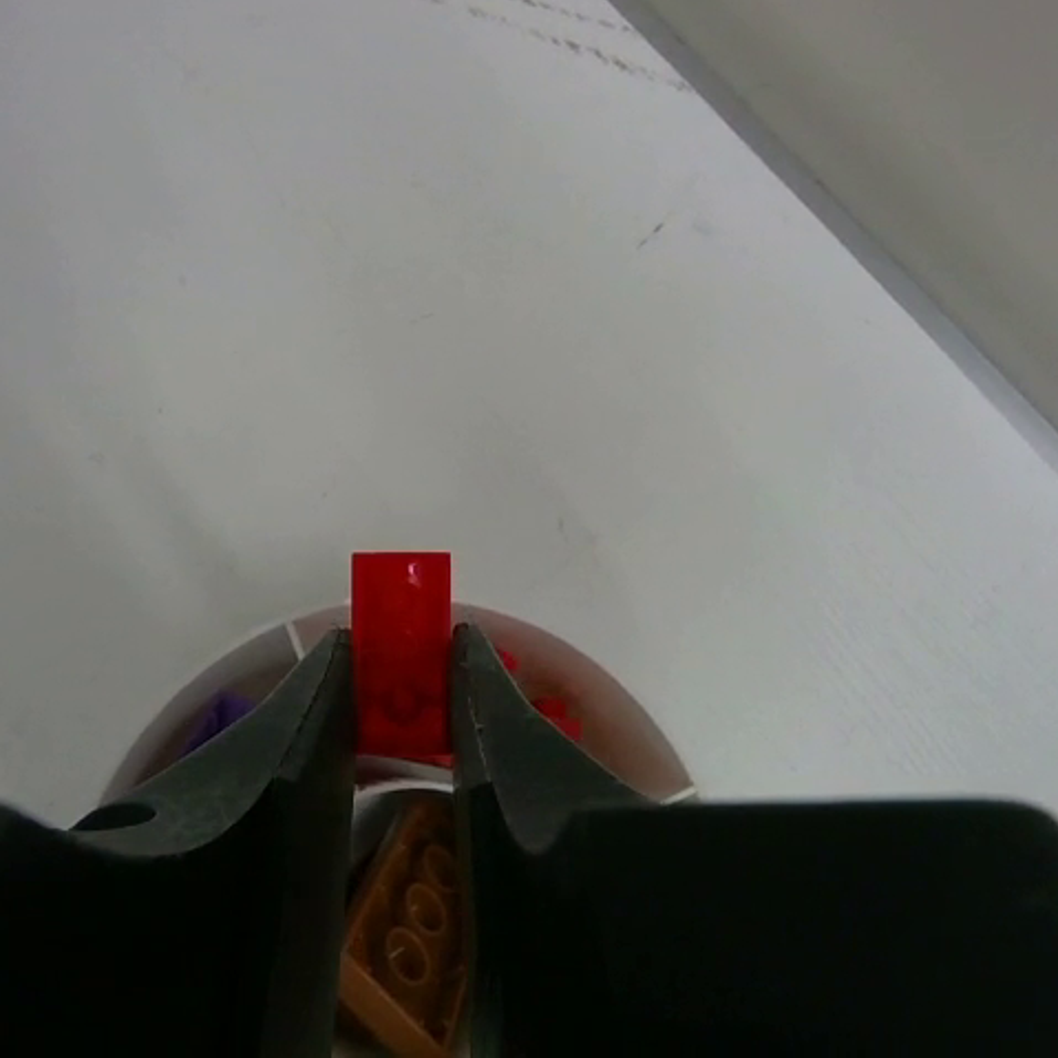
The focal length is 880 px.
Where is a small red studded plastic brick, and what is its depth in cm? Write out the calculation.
Location: (400, 593)
Edge pixels: (400, 553), (400, 756)
Size in the image = 756 - 553 = 203 px
True size ~ 3.2 cm
Distance from the camera = focal length * true size / size in the image = 880 * 3.2 / 203 = 13.9 cm
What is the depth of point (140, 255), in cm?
33.0
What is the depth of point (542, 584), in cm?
31.1
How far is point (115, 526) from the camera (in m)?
0.300
